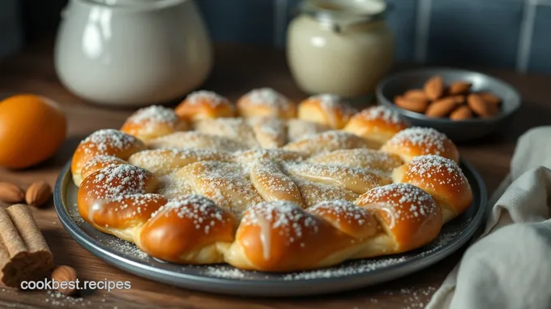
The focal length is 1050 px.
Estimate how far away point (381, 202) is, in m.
0.71
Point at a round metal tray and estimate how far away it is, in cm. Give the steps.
Position in the image: (258, 278)
Endpoints: (66, 229), (468, 239)
Size in pixels = sqrt((468 - 66)^2 + (239 - 229)^2) = 402 px
Physical size: about 26.3 cm
Distance = focal length * physical size / size in pixels = 1050 * 26.3 / 402 = 68.7 cm
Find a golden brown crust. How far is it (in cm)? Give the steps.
Position in the image: (271, 187)
Endpoints: (79, 190), (468, 184)
Size in pixels = sqrt((468 - 79)^2 + (190 - 184)^2) = 389 px
Physical size: about 27.2 cm
Distance = focal length * physical size / size in pixels = 1050 * 27.2 / 389 = 73.4 cm
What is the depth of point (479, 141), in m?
0.93
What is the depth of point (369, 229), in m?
0.69
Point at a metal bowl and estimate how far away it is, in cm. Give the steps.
Position in the image: (449, 125)
Endpoints: (376, 89), (515, 110)
Size in pixels = sqrt((515 - 376)^2 + (110 - 89)^2) = 141 px
Physical size: about 12.9 cm
Distance = focal length * physical size / size in pixels = 1050 * 12.9 / 141 = 96.1 cm
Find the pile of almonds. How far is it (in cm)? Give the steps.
Position in the image: (449, 100)
Endpoints: (396, 96), (499, 105)
Size in pixels = sqrt((499 - 396)^2 + (105 - 96)^2) = 103 px
Physical size: about 9.2 cm
Distance = focal length * physical size / size in pixels = 1050 * 9.2 / 103 = 93.8 cm
